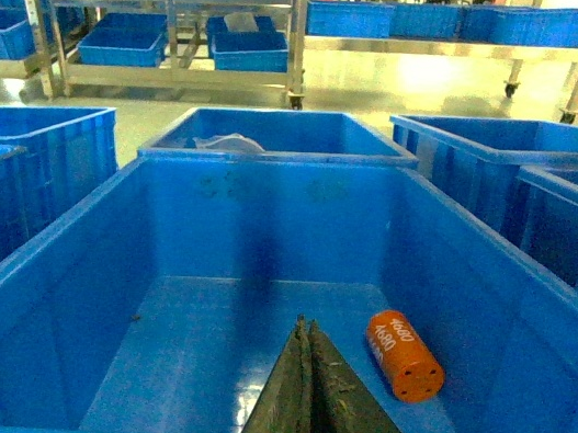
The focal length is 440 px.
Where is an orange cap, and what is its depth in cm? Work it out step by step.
Location: (404, 354)
Edges: (372, 317), (430, 398)
Size in the image = √((430 − 372)² + (398 − 317)²) = 100 px
Real size ≈ 8.6 cm
Depth = focal length × real size / size in the image = 440 × 8.6 / 100 = 37.8 cm
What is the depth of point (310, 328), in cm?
10.0
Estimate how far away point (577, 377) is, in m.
0.224
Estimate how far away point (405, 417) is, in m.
0.363
